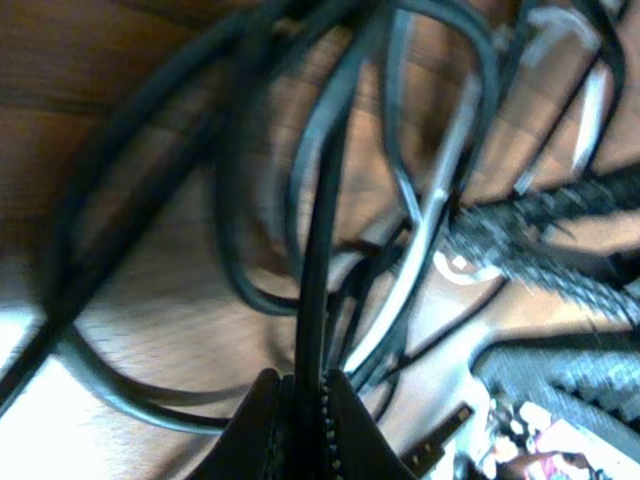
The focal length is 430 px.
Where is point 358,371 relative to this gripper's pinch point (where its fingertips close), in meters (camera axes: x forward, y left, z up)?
(0.068, -0.019, -0.015)

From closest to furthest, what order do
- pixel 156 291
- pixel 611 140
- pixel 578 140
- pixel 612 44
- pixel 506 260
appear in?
pixel 156 291, pixel 506 260, pixel 612 44, pixel 578 140, pixel 611 140

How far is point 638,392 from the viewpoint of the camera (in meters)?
0.094

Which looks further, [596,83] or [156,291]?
[596,83]

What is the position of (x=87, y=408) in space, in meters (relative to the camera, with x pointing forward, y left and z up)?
(0.089, 0.049, -0.036)

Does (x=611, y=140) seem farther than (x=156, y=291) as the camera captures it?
Yes

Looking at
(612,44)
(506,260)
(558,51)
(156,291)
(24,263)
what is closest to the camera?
(24,263)

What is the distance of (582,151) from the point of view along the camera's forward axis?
24.6cm

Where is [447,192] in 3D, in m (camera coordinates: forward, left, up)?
(0.142, -0.041, 0.015)

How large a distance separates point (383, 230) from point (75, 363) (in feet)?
0.297

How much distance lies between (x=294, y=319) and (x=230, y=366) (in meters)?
0.023

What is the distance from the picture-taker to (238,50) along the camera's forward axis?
0.068 m

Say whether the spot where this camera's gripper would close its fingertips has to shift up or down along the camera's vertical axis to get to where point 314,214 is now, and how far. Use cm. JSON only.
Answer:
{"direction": "up", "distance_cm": 4.0}

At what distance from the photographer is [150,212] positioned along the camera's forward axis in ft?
0.238

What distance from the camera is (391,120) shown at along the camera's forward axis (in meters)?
0.109

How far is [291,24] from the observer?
7.2 centimetres

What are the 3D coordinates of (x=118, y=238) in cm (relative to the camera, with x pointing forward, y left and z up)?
(7.1, 3.4, 0.0)

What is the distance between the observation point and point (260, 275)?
0.105 m

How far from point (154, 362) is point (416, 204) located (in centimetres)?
8.8

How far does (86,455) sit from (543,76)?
18.2 cm

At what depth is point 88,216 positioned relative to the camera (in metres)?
0.065

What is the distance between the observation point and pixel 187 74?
0.064 m

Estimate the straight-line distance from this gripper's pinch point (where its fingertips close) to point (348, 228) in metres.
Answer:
0.047

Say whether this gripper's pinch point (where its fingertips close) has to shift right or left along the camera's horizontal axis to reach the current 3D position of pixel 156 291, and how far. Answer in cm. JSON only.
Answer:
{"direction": "left", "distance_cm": 2.7}

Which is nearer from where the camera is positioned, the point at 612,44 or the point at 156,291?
the point at 156,291

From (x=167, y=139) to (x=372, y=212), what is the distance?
7.0cm

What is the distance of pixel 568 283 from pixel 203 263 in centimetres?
10.6
